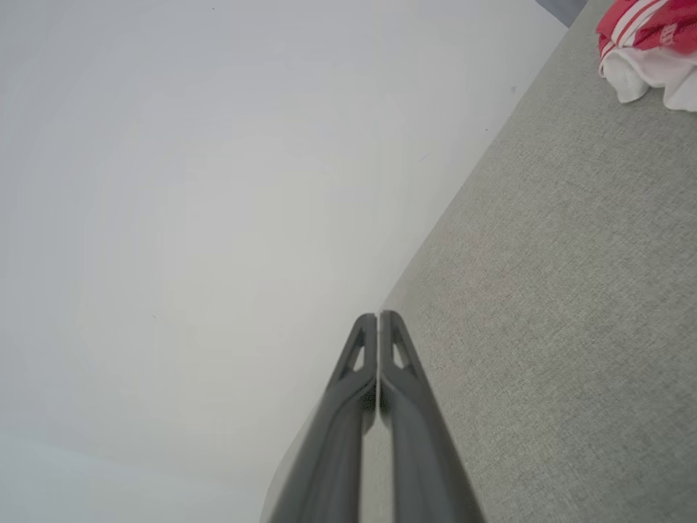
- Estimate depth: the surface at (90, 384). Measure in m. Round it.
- It's roughly 0.78 m from the lens.
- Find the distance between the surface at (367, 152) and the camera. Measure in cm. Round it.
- 57 cm from the camera.
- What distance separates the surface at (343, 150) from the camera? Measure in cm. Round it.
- 57 cm from the camera.
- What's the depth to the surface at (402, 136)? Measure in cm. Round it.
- About 56 cm.
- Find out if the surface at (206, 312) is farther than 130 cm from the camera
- Nope
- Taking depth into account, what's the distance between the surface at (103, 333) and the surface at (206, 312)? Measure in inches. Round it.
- roughly 8 in
